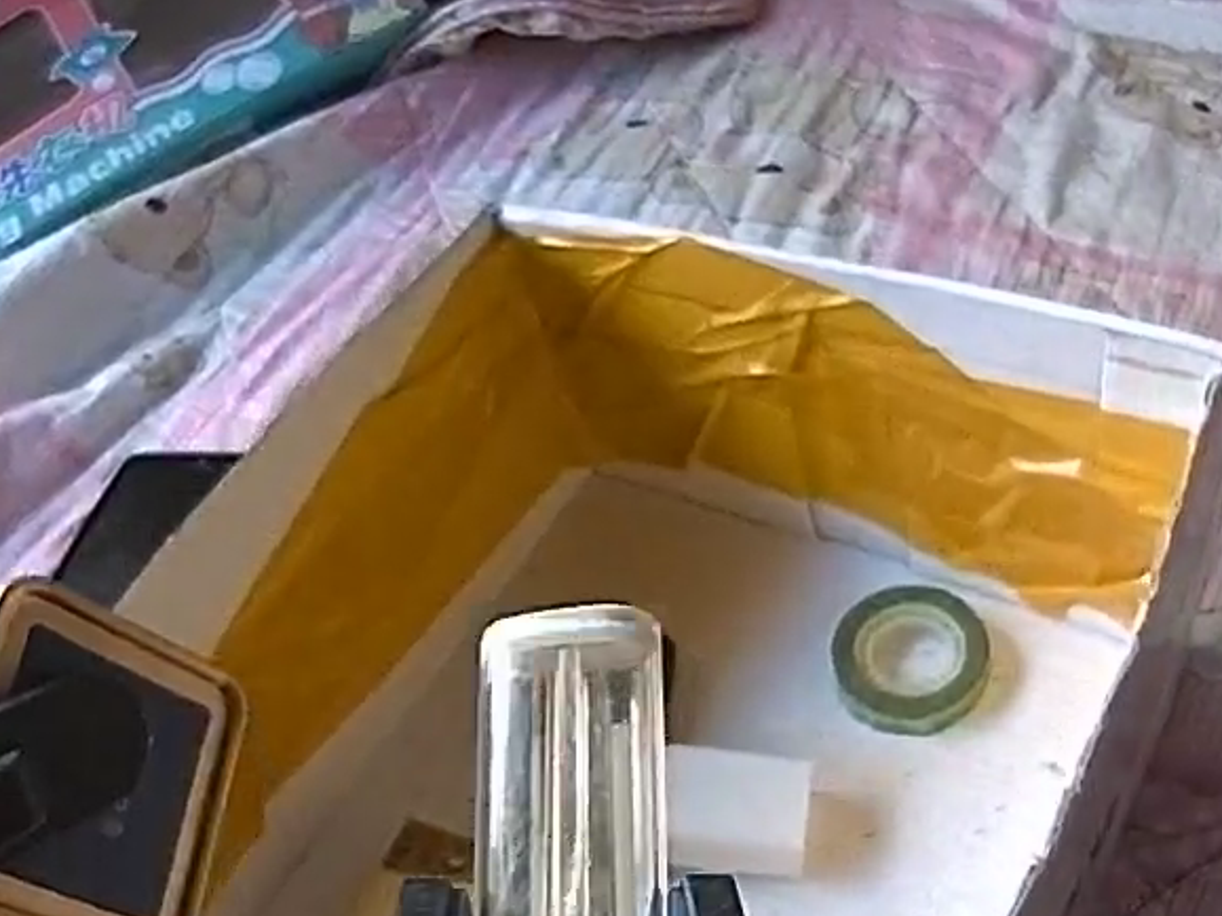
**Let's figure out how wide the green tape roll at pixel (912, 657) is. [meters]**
Just about 0.048 m.

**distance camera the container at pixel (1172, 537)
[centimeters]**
The container at pixel (1172, 537) sits about 24.4 cm away.

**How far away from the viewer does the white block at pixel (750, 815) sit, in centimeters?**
34.6 cm or so.

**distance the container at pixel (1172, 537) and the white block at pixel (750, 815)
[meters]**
About 0.144 m apart.

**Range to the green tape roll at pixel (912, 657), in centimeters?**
The green tape roll at pixel (912, 657) sits about 38.1 cm away.

